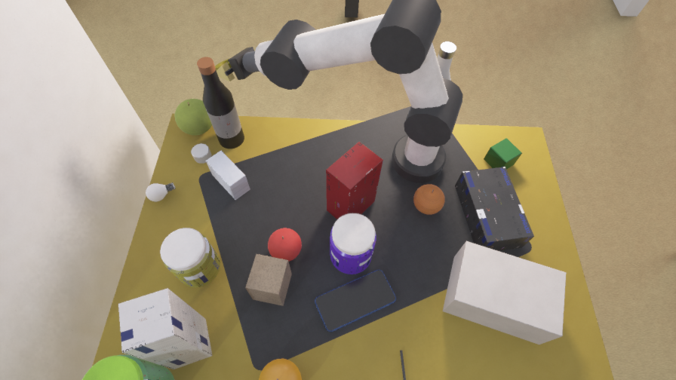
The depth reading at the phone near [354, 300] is 74 centimeters.
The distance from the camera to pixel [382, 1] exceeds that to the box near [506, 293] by 155 centimeters.
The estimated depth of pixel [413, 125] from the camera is 75 centimeters.
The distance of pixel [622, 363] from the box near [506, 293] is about 98 centimeters.
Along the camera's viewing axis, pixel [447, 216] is 84 centimeters out.
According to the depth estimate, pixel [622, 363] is 130 centimeters from the camera.
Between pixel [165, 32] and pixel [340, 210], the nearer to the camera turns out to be pixel [340, 210].
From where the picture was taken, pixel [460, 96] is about 76 centimeters away.
